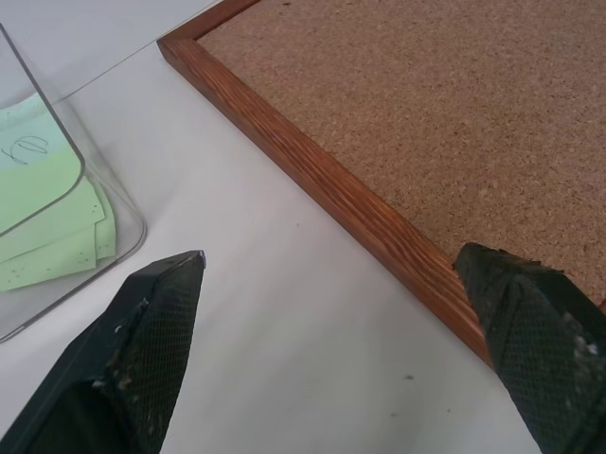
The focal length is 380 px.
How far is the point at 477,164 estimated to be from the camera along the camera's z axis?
0.169 meters

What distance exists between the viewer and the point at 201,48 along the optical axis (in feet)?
0.749

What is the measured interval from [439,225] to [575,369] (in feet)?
0.336

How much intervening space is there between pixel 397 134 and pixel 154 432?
0.161m

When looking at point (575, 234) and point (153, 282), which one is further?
point (575, 234)

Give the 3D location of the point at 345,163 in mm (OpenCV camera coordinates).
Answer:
(21, -33, 183)

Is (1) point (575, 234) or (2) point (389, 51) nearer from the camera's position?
(1) point (575, 234)

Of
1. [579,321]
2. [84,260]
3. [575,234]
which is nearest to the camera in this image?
[579,321]

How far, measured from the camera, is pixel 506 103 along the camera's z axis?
0.596 feet

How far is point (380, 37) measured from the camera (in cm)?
21.4

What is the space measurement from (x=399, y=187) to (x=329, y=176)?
0.033m

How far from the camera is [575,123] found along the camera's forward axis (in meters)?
0.172

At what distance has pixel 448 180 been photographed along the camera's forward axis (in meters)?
0.168

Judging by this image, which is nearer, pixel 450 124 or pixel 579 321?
pixel 579 321

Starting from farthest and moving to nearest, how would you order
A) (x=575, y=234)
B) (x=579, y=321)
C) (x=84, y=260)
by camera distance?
(x=84, y=260) → (x=575, y=234) → (x=579, y=321)

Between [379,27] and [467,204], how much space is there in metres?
0.125

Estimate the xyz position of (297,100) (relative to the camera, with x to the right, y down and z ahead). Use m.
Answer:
(-0.002, -0.071, 0.204)

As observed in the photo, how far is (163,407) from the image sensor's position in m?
0.074

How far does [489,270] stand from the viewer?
84mm

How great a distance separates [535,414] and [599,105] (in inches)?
6.79

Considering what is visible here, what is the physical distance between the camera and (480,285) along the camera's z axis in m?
0.089

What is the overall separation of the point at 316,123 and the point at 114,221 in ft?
0.407

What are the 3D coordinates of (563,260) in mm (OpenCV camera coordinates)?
(103, 12, 144)
